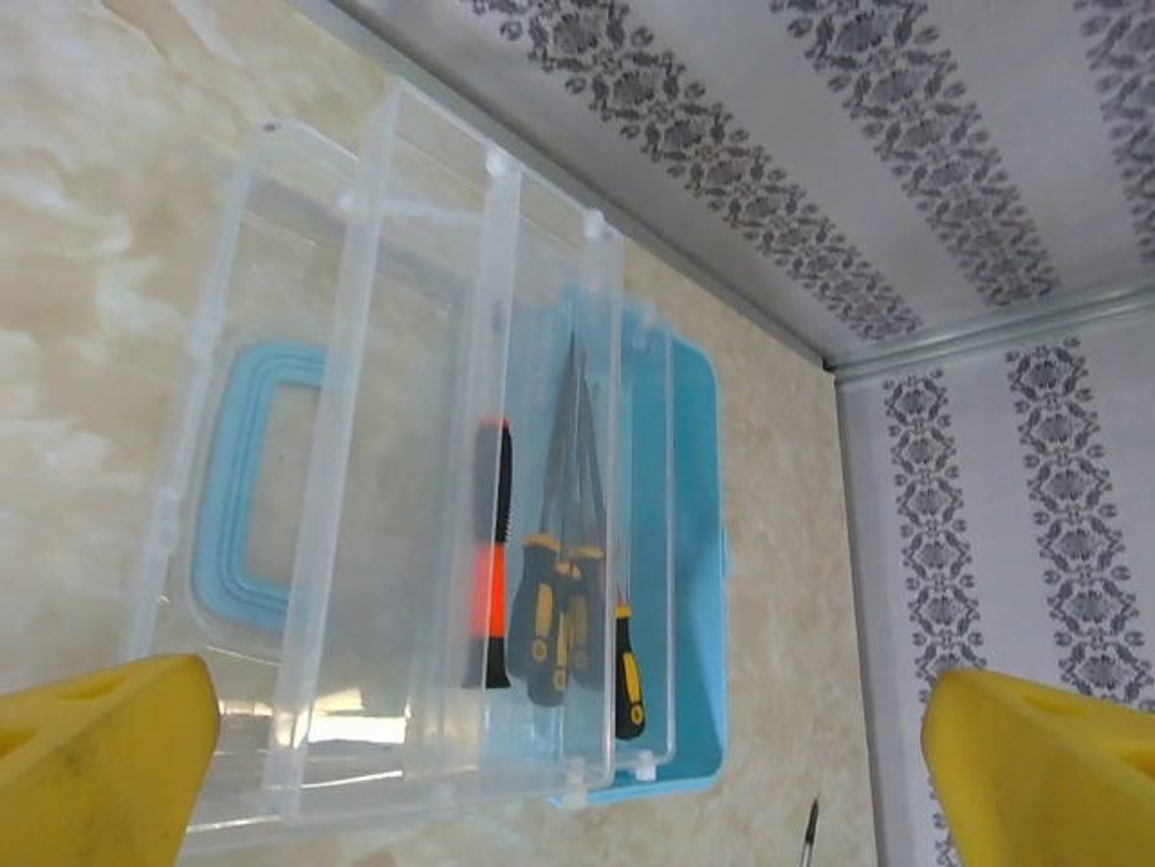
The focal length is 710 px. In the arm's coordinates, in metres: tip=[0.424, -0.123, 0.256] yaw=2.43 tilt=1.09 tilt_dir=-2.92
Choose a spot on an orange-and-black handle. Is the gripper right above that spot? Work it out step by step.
Orange-and-black handle: pixel (495, 441)
Spot straight below the gripper: (49, 688)
Offset right in the image: about 0.089 m
Offset up in the image: about 0.086 m
Image right, in the arm's axes = (cos(yaw), sin(yaw)) = (cos(2.43), sin(2.43)) = (-0.757, 0.653)
Image up, in the arm's axes = (-sin(yaw), cos(yaw)) = (-0.653, -0.757)
Move = offset right * image right + offset up * image up = 0.089 * (-0.757, 0.653) + 0.086 * (-0.653, -0.757) = (-0.124, -0.007) m
Goal = tip + move = (0.424, -0.123) + (-0.124, -0.007) = (0.300, -0.130) m
Length of the move = sqrt((-0.124)^2 + (-0.007)^2) = 0.124 m
Lined up (within 0.02 m)? 0.124 >= 0.02, so no
